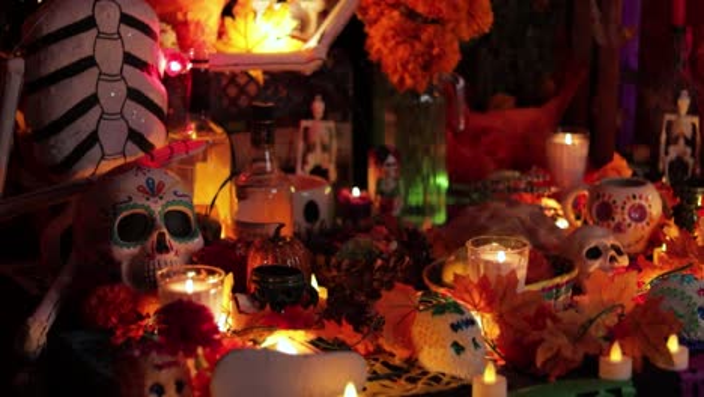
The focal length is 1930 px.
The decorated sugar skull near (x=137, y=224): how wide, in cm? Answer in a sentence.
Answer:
The breadth of the decorated sugar skull near (x=137, y=224) is about 14.7 cm.
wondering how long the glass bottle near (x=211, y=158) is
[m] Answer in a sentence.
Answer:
The object referred to as the glass bottle near (x=211, y=158) is roughly 0.254 m long.
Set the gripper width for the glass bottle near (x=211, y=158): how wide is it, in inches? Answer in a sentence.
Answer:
Width-wise, the glass bottle near (x=211, y=158) comes in at 3.2 in.
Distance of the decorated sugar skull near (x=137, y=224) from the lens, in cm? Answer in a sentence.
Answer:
Along the camera's viewing axis, the decorated sugar skull near (x=137, y=224) is 233.7 cm out.
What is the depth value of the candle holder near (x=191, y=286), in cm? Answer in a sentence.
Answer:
The candle holder near (x=191, y=286) lies at roughly 218.9 cm from the camera.
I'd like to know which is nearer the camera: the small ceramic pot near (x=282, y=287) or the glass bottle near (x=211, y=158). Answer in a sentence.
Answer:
Of the small ceramic pot near (x=282, y=287) and the glass bottle near (x=211, y=158), the one in front from the camera's view is the small ceramic pot.
